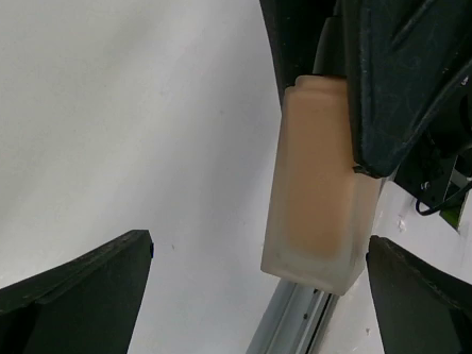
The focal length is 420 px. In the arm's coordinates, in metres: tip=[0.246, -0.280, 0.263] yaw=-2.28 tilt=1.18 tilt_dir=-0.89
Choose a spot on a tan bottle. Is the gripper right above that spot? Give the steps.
Tan bottle: at (321, 209)
Where the gripper would land: (256, 244)
Error right in the picture ≈ 0.013 m
Error up in the picture ≈ 0.009 m
Picture right, in the arm's axes = (cos(yaw), sin(yaw)) = (cos(-2.28), sin(-2.28)) = (-0.651, -0.759)
Picture up, in the arm's axes = (-sin(yaw), cos(yaw)) = (0.759, -0.651)
Move = error right * picture right + error up * picture up = 0.013 * (-0.651, -0.759) + 0.009 * (0.759, -0.651) = (-0.002, -0.016) m
Goal = tip + move = (0.246, -0.280) + (-0.002, -0.016) = (0.244, -0.296) m
Length of the move = sqrt((-0.002)^2 + (-0.016)^2) = 0.016 m
Lined up (within 0.02 m)? 0.016 < 0.02, so yes
